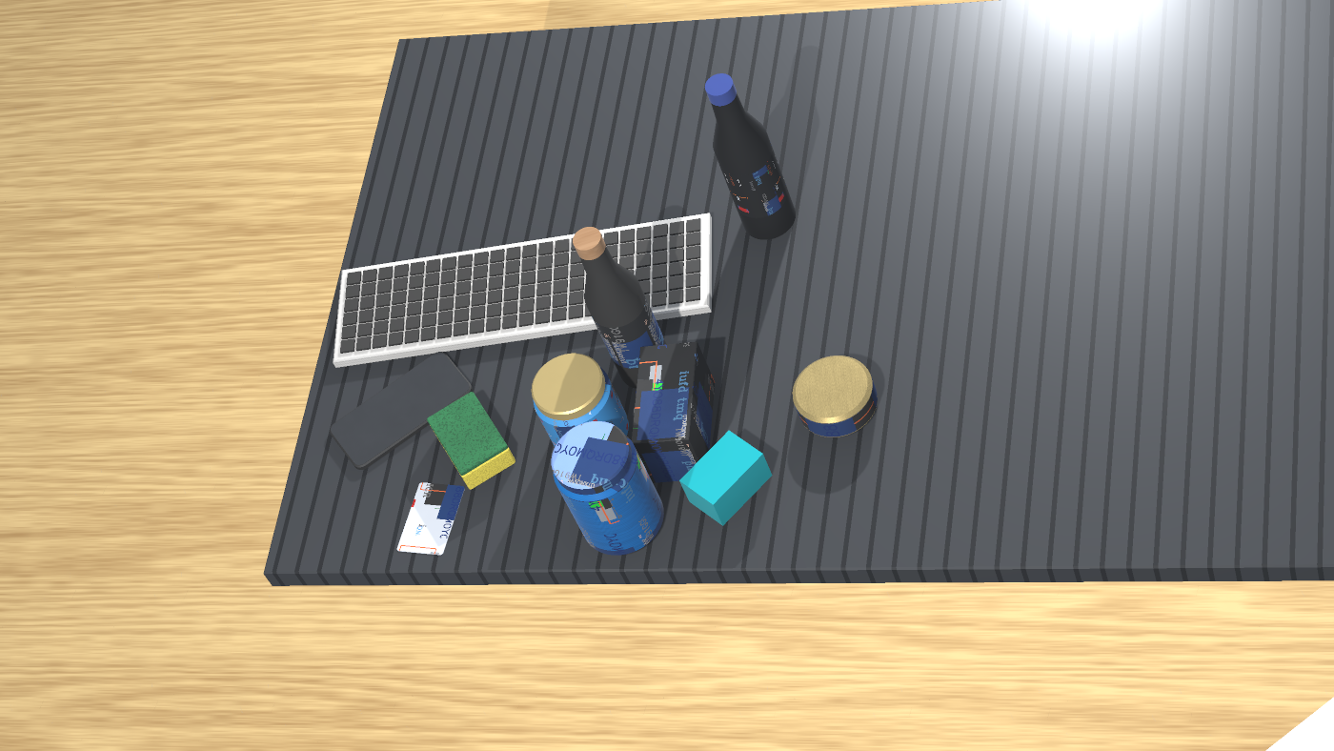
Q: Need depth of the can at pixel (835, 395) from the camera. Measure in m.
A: about 2.96 m
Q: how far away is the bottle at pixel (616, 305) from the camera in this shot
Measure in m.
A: about 2.96 m
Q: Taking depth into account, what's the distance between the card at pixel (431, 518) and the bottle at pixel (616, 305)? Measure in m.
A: about 0.31 m
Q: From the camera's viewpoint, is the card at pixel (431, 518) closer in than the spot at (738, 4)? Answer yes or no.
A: yes
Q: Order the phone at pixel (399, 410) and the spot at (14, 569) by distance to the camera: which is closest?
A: the phone at pixel (399, 410)
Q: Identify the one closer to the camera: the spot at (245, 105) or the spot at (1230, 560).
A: the spot at (1230, 560)
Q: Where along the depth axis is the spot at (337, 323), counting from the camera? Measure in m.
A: about 3.22 m
